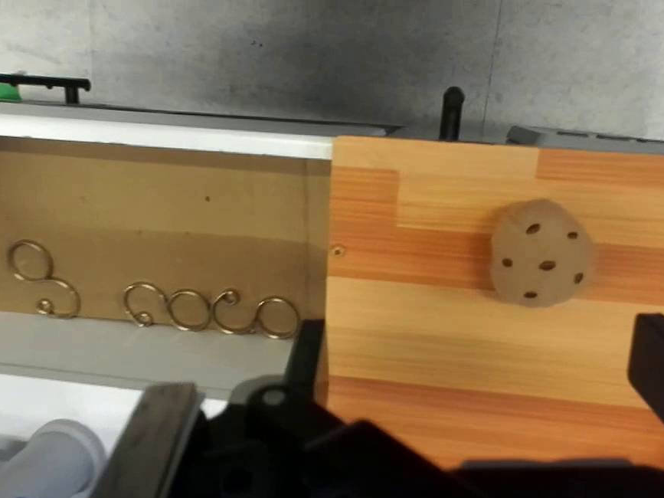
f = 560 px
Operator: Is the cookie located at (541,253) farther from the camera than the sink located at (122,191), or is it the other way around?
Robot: the sink
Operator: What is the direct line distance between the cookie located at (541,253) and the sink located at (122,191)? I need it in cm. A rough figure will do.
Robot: approx. 31 centimeters
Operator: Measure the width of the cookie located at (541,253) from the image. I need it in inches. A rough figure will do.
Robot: approx. 2 inches
